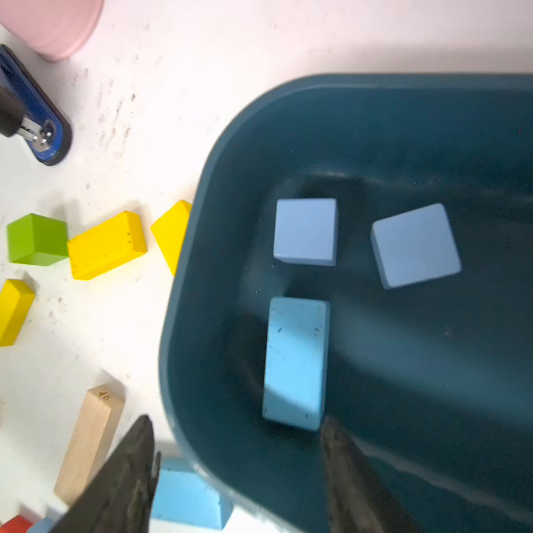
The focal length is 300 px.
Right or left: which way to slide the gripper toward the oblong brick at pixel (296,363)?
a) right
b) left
a
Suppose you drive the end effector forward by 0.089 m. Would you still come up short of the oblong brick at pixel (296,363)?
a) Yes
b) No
b
